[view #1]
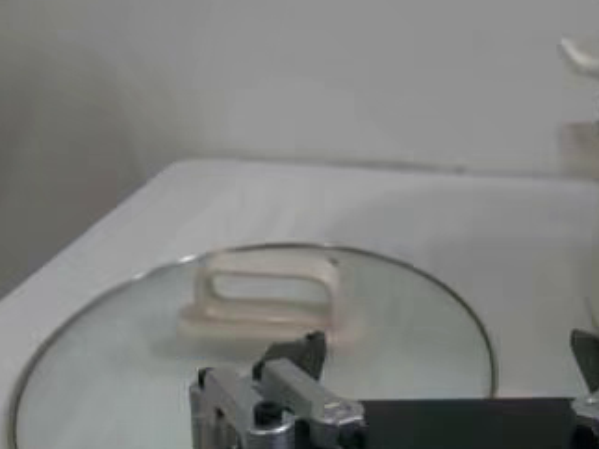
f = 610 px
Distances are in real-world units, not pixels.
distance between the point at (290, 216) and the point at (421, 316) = 21 cm
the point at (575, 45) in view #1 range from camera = 33 cm
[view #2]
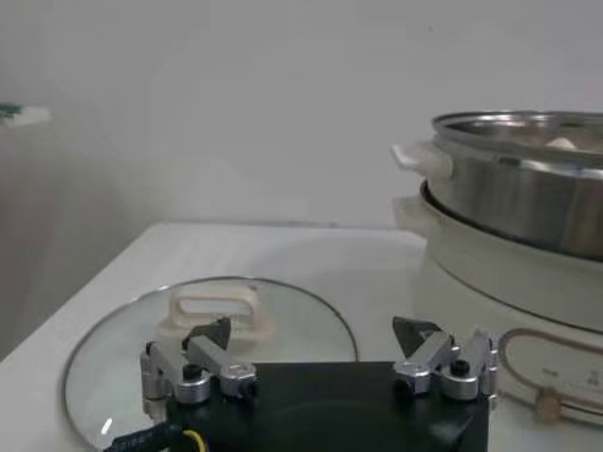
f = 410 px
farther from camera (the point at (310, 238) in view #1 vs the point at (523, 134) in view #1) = The point at (523, 134) in view #1
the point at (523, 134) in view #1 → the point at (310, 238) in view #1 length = 28 cm
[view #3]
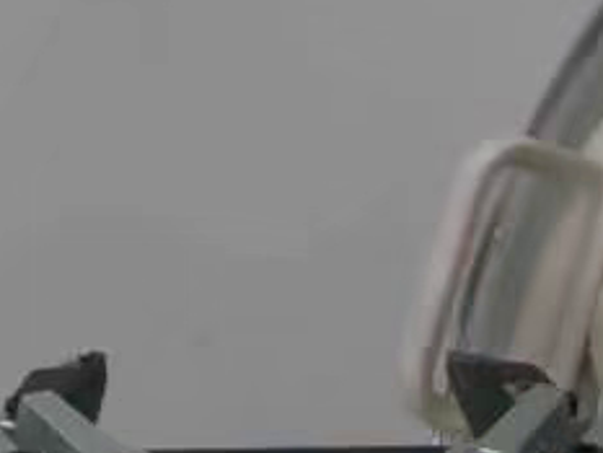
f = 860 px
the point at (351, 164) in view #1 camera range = 72 cm
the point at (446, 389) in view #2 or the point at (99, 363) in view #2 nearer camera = The point at (446, 389) in view #2
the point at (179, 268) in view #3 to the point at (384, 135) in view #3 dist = 15 cm
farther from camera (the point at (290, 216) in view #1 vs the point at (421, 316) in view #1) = The point at (290, 216) in view #1
